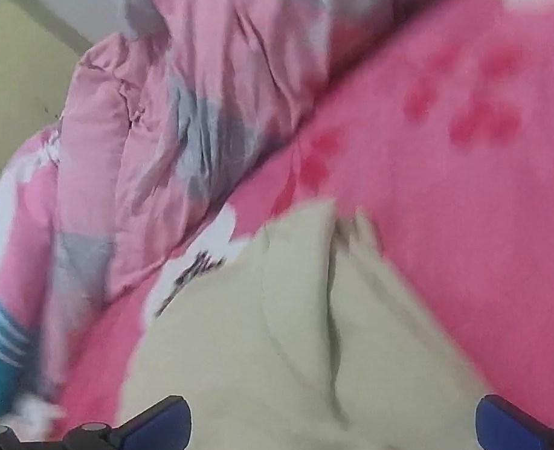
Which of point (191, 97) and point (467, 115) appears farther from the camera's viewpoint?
point (191, 97)

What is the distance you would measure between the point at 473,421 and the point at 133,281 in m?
0.59

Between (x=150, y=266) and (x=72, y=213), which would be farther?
(x=72, y=213)

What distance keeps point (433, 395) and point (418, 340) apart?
28 mm

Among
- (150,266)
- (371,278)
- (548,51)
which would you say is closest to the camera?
(371,278)

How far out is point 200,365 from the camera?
9.63 inches

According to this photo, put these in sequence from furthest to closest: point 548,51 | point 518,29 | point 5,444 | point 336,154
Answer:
point 336,154
point 518,29
point 548,51
point 5,444

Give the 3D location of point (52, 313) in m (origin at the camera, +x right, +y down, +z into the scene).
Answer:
(-0.396, 0.139, 0.711)

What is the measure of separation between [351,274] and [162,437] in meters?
0.14

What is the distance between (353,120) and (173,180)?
26.6cm

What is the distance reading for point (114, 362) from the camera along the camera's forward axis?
544mm

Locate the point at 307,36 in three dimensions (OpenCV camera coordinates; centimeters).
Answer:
(3.1, -22.9, 51.3)

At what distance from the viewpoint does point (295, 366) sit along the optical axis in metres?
0.20

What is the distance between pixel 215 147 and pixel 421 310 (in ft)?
1.30

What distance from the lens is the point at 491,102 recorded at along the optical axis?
27.9cm

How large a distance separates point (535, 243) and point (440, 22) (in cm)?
35.0

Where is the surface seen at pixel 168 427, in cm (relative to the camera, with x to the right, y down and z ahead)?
(-3.0, 5.2, 10.8)

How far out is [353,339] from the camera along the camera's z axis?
192mm

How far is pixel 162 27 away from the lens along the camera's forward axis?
686 millimetres

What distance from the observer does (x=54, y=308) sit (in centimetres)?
71.1

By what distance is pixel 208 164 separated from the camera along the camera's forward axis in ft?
1.81

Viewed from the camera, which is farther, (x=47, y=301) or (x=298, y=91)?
(x=47, y=301)

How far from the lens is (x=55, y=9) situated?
215.3 centimetres
